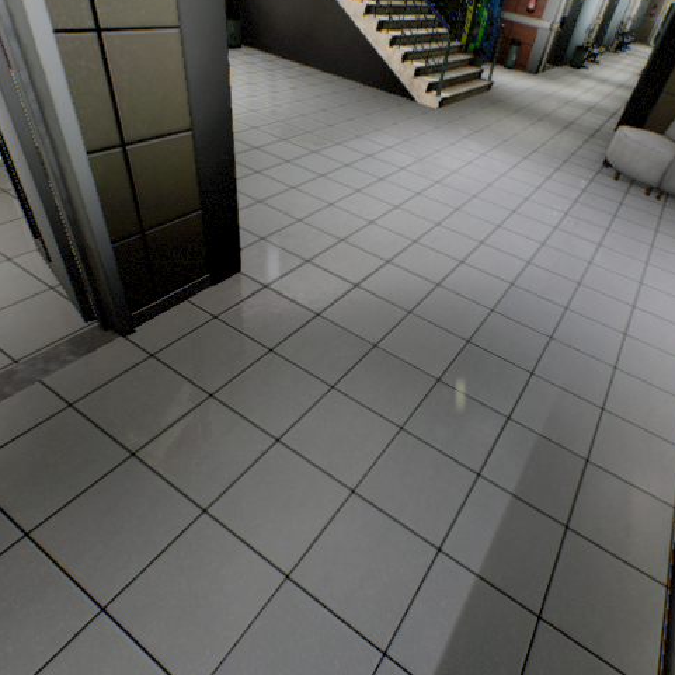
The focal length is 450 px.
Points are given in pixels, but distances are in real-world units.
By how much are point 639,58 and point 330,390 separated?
2339 cm

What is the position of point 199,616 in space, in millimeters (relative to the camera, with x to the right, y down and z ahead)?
(-535, 1111, 1847)

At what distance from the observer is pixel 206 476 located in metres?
2.30

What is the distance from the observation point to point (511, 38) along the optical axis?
1160cm

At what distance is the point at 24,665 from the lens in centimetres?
171

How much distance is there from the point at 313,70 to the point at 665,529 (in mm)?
9345

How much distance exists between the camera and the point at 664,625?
1.89 m

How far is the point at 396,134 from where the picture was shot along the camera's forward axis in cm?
660

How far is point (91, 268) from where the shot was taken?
2.71 metres

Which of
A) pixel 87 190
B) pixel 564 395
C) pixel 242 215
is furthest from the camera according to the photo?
pixel 242 215

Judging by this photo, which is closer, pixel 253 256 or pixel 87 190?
pixel 87 190

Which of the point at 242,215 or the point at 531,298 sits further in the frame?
the point at 242,215

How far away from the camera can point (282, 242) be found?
4.02 m

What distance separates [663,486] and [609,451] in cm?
32

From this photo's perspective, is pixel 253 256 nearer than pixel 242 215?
Yes

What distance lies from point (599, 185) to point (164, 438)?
6.37 metres

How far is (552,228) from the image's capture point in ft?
15.8

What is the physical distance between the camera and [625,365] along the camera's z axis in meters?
3.18

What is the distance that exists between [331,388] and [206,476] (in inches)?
34.3

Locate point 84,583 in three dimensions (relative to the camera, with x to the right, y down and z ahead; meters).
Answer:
(-1.00, 0.99, 1.92)

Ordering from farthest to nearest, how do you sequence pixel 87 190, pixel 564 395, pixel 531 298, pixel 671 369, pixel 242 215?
pixel 242 215 > pixel 531 298 > pixel 671 369 > pixel 564 395 > pixel 87 190

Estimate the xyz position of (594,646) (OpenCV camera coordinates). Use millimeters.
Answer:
(1104, 1322, 1819)

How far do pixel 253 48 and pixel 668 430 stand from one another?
1035 centimetres
